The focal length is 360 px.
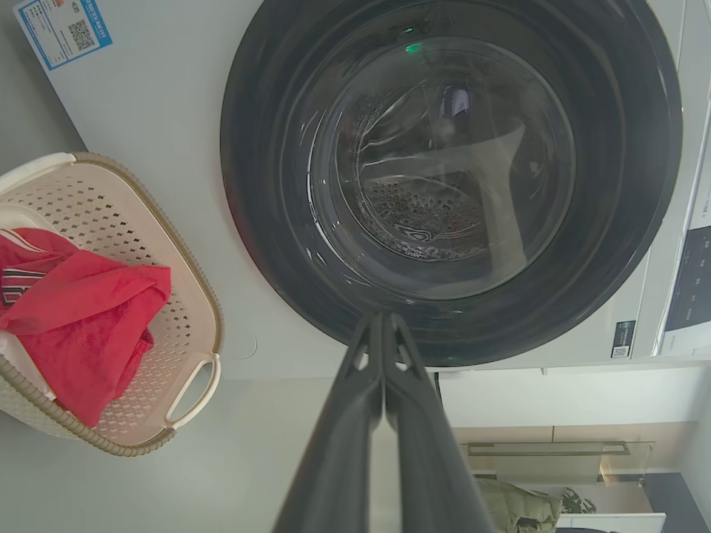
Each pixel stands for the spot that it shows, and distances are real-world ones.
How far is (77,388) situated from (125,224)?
6.86 inches

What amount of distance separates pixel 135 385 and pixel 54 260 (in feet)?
0.529

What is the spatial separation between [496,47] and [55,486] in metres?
0.662

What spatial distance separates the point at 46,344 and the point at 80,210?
14.6cm

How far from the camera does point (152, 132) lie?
41.1 cm

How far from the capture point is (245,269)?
0.496 meters

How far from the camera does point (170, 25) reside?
34.9cm

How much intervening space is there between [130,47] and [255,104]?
145 millimetres

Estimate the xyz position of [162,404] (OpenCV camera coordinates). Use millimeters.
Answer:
(-206, 149, 402)

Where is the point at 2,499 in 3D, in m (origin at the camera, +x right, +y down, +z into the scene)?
(-0.352, 0.232, 0.363)

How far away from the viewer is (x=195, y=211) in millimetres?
459

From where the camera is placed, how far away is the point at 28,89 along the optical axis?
1.346 ft

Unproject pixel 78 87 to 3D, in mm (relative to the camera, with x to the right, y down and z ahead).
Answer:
(-300, -194, 395)

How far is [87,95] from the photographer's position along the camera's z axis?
0.398 metres

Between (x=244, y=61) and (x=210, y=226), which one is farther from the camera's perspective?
(x=210, y=226)

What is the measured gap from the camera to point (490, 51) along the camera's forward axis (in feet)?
1.109

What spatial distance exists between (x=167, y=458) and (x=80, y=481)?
0.144m

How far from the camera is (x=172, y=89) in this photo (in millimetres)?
383

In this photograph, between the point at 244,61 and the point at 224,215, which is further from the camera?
the point at 224,215

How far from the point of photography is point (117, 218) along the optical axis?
41.0 centimetres

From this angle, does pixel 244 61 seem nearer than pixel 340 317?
Yes
